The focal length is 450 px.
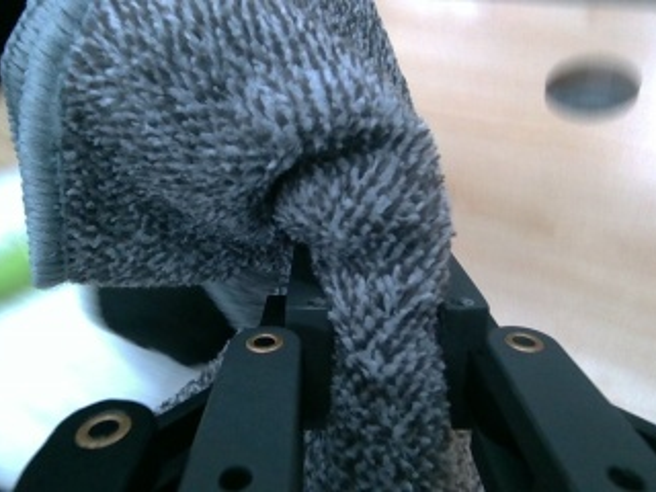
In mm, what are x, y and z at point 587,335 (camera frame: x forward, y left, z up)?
(194, -114, -39)

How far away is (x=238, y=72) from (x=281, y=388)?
51 millimetres

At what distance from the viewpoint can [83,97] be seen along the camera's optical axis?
7.5 centimetres

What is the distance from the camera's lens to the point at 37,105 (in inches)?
2.97

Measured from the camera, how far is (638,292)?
198 mm

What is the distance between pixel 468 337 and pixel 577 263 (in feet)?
0.544

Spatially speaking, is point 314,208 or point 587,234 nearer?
point 314,208

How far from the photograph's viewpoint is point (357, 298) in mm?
78

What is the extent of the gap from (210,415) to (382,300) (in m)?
0.034

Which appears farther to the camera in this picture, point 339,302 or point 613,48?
point 613,48

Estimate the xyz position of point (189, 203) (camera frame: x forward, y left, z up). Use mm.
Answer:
(86, 27, 8)

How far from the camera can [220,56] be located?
0.073 m

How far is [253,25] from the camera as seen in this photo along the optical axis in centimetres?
7.3

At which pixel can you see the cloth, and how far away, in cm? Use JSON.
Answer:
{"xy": [236, 154], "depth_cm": 7.7}

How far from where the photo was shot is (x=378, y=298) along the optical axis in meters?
0.077

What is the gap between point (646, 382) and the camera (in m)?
0.178

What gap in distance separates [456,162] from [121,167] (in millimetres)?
221

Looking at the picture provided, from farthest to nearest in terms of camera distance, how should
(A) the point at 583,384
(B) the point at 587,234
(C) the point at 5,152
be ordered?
(C) the point at 5,152 → (B) the point at 587,234 → (A) the point at 583,384
